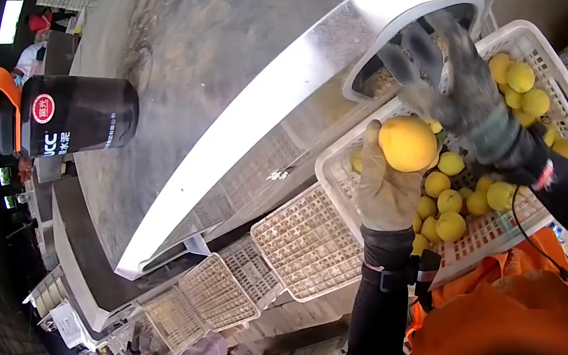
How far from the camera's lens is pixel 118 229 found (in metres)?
0.46

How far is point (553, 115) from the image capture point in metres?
0.38

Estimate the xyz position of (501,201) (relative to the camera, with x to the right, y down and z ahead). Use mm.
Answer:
(466, 59, 466)

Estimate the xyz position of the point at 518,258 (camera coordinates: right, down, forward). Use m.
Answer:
(0.417, 0.164, 0.360)

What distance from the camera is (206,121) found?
0.923 feet

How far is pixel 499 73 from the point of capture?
1.428ft

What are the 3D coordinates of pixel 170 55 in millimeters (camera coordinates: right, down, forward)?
(-152, -144, 305)

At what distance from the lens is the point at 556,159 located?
0.18 m

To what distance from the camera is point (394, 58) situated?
14.68 inches

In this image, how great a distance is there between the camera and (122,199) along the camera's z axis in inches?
16.56

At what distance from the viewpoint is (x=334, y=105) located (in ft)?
2.25

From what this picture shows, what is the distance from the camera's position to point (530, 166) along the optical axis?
20.1 centimetres

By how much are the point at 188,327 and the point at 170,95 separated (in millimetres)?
1338

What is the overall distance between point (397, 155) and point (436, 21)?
23.8 centimetres
